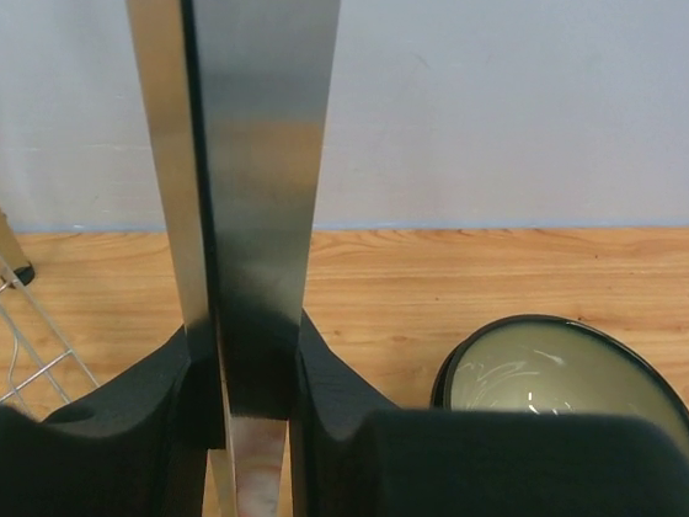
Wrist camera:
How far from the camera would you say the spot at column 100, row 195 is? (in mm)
About 378 millimeters

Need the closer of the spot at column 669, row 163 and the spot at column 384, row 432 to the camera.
The spot at column 384, row 432

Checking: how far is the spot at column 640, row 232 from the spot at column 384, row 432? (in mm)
About 513 millimeters

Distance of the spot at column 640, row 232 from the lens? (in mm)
About 483 millimeters

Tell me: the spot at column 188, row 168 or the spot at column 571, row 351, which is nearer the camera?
The spot at column 188, row 168

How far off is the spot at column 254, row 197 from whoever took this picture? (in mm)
About 71 millimeters

